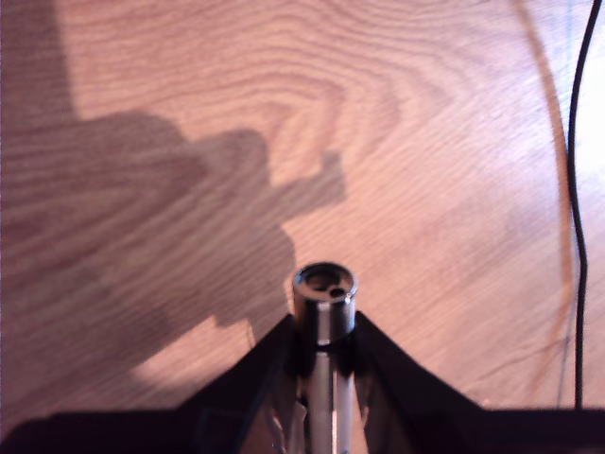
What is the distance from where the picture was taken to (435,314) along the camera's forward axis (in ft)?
0.70

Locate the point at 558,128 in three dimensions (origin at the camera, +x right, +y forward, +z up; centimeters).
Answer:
(13.2, 23.1, 5.8)

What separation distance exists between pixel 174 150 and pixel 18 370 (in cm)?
8.2

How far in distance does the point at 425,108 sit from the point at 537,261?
12.2cm

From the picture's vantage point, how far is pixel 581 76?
9.14 inches

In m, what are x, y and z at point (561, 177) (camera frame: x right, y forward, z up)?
(0.139, 0.241, 0.033)

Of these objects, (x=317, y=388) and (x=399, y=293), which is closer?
(x=317, y=388)

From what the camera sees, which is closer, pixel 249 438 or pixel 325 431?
pixel 249 438

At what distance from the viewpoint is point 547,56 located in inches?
8.55

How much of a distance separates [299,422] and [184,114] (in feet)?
0.33

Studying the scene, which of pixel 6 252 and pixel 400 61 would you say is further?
pixel 400 61

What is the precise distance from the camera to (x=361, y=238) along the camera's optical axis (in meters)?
0.18

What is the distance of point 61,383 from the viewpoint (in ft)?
0.45

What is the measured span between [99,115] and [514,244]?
206 mm

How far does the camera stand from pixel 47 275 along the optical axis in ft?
0.42

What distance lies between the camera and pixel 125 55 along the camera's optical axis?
12.8 centimetres

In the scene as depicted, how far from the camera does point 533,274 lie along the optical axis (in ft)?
0.81

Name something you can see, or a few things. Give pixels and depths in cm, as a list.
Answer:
- table (425, 142): 19.0 cm
- metallic laser pointer (323, 301): 10.4 cm
